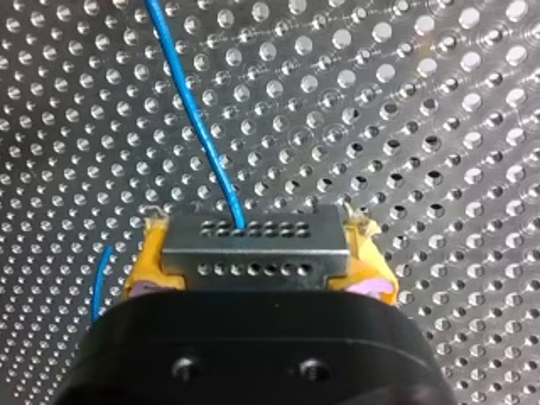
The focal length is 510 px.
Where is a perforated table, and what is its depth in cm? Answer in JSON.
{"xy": [469, 127], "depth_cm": 26.1}
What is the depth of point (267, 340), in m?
0.079
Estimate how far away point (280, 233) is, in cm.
12.0
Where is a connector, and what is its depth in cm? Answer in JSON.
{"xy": [235, 260], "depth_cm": 11.6}
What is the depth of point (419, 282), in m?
0.314
